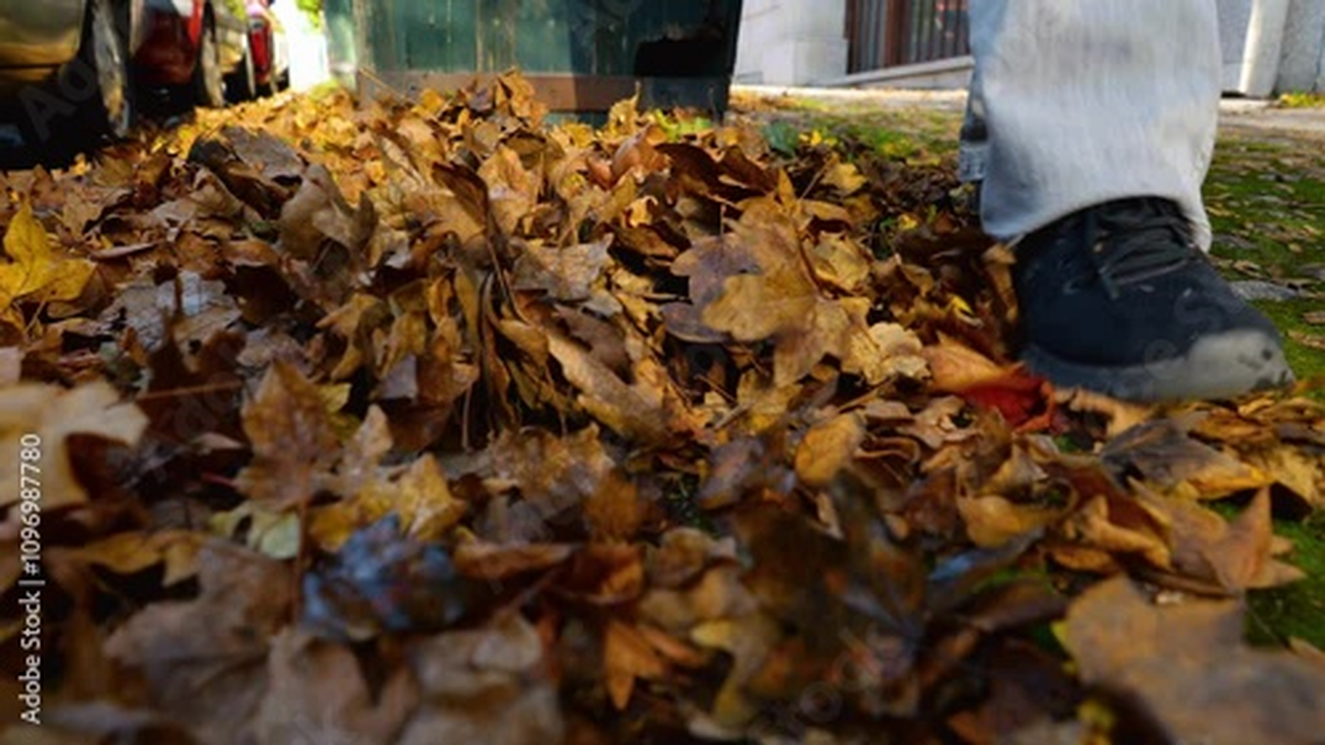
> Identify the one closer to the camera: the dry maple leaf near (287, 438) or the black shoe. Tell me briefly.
Going with the dry maple leaf.
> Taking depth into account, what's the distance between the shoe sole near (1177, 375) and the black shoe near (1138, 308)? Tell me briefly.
Somewhere around 2.6 inches.
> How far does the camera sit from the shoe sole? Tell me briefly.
Somewhere near 37.2 inches.
